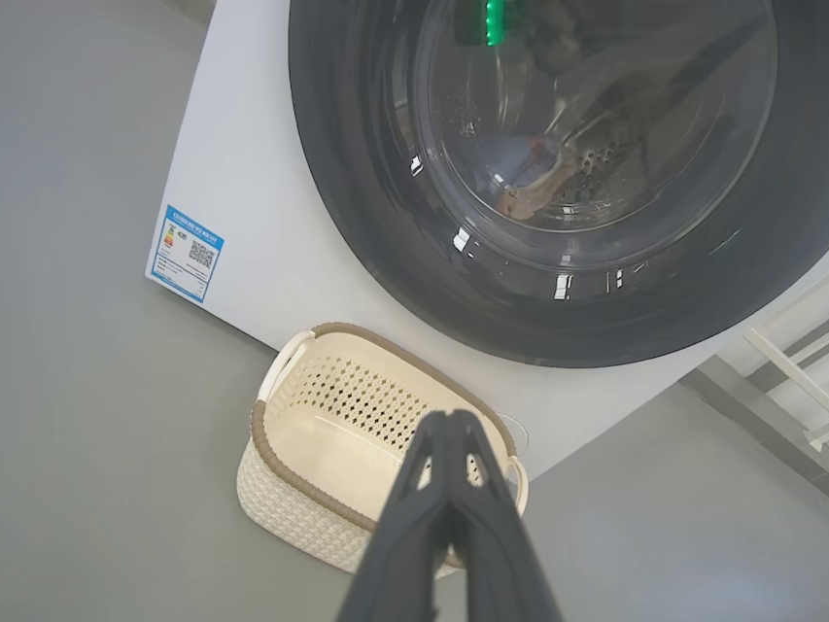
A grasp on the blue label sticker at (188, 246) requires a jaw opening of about 7 centimetres.
